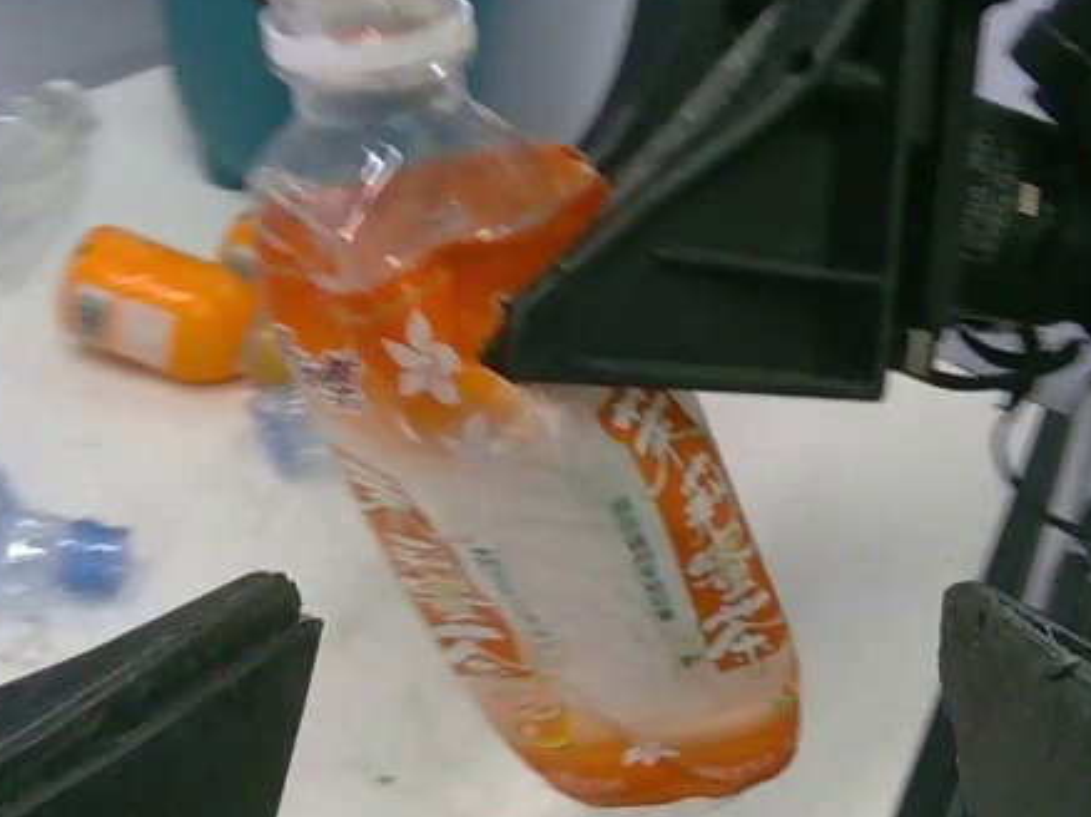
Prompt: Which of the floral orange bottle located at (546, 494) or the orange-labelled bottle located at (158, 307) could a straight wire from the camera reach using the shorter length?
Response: the floral orange bottle

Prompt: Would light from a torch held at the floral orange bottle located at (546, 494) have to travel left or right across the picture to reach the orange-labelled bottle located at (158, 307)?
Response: left

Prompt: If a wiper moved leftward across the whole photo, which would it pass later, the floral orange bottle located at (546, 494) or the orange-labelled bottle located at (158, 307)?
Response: the orange-labelled bottle

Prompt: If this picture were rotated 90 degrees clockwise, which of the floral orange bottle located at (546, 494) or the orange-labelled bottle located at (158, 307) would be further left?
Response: the floral orange bottle

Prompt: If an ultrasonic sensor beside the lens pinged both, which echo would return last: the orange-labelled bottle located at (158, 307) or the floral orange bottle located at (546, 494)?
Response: the orange-labelled bottle

